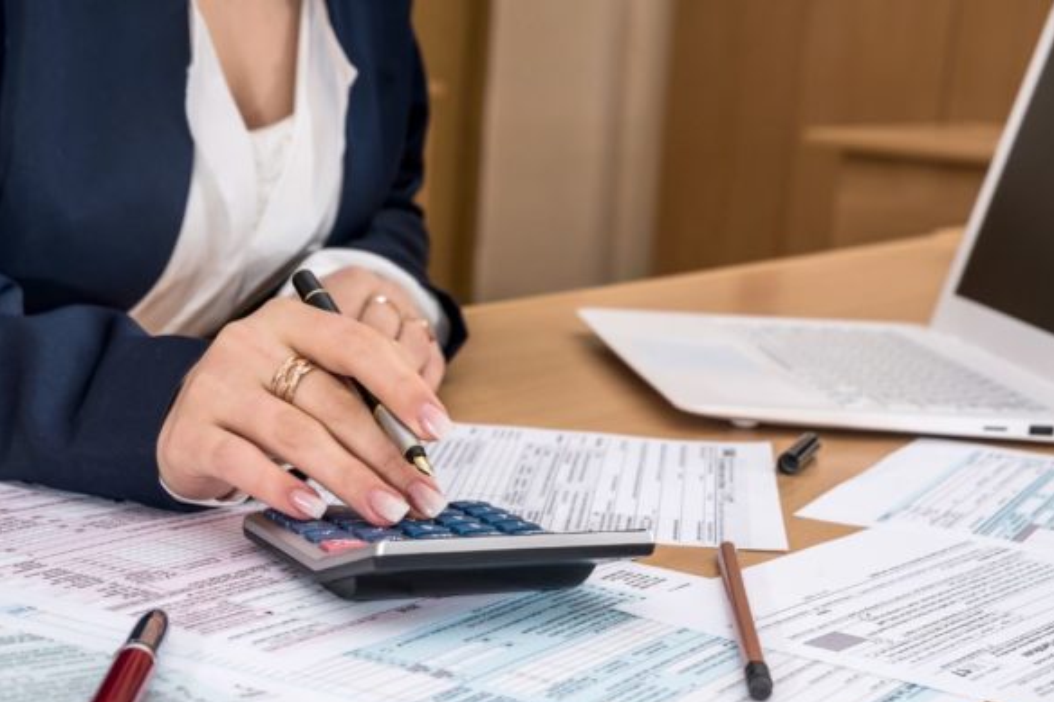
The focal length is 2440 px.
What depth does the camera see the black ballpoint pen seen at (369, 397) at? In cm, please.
105 centimetres
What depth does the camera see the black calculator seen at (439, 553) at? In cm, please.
96 centimetres
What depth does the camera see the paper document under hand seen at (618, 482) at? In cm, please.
121 centimetres
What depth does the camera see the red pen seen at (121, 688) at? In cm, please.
88 centimetres
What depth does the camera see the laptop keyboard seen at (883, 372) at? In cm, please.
147 centimetres
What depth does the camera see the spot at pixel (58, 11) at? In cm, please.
129 centimetres
